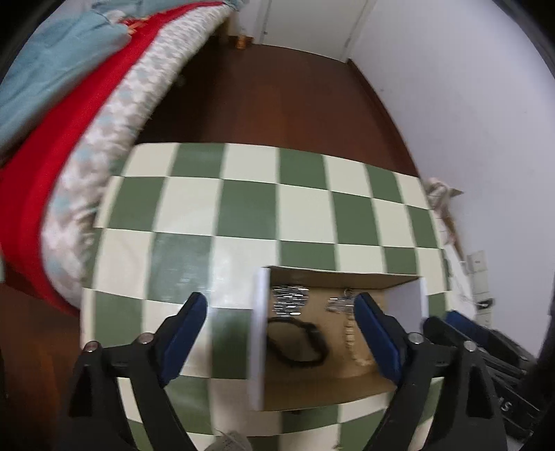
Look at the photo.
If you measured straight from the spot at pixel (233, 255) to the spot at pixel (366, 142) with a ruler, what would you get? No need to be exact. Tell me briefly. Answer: Estimated: 44 inches.
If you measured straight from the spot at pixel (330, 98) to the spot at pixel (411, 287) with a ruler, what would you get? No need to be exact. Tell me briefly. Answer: Estimated: 53 inches.
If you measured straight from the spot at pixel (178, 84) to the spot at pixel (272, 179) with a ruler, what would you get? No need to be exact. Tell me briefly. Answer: Estimated: 47 inches.
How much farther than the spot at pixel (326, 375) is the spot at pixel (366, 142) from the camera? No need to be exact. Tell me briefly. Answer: 34 inches more distance.
